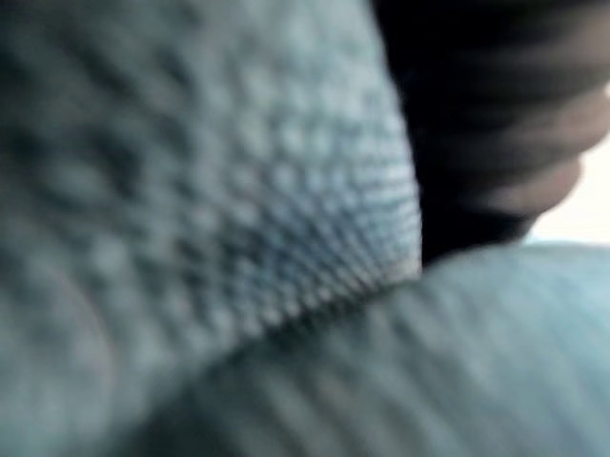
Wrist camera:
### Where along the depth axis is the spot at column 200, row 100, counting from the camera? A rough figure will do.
The spot at column 200, row 100 sits 3 centimetres from the camera.

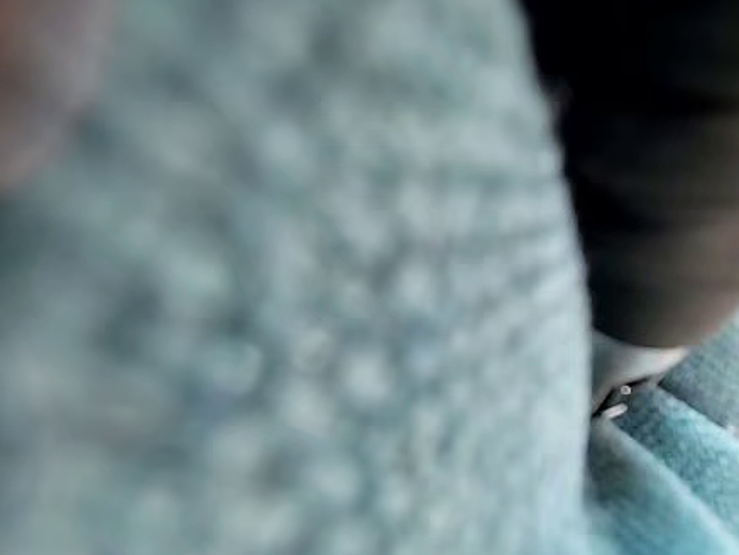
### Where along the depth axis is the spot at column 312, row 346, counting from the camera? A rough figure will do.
The spot at column 312, row 346 sits 7 centimetres from the camera.

